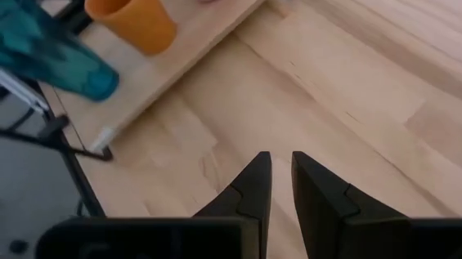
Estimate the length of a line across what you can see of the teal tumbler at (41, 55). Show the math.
True size ≈ 7.5 cm
Endpoints: (23, 76), (65, 29)
Size in the image = √((65 − 23)² + (76 − 29)²) = 63 px
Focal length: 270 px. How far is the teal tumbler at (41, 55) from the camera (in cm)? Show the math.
Distance from the camera = focal length × true size ÷ size in the image = 270 × 7.5 ÷ 63 = 32.1 cm
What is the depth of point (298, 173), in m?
0.10
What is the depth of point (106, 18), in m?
0.33
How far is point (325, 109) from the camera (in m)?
0.36
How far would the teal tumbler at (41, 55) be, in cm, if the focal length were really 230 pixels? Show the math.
Distance from the camera = focal length × true size ÷ size in the image = 230 × 7.5 ÷ 63 = 27.4 cm
